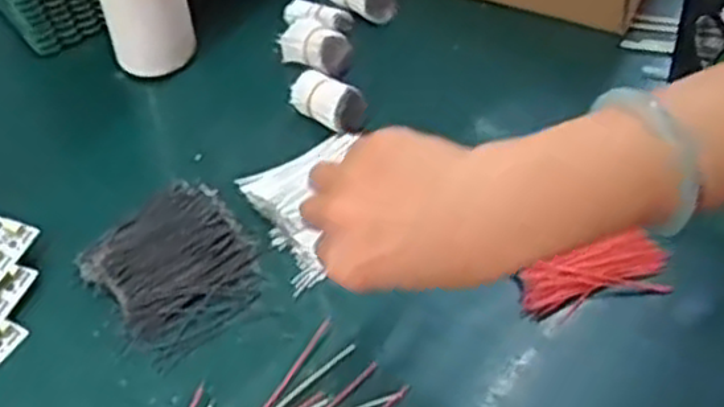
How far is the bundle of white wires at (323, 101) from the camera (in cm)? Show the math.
Edges: (290, 86), (364, 120)
Actual span ≈ 6.0 cm
Span in the image = √((364 − 290)² + (120 − 86)²) = 81 px
Focal length ≈ 910 px
Depth = focal length × actual span / span in the image = 910 × 6.0 / 81 = 67.4 cm
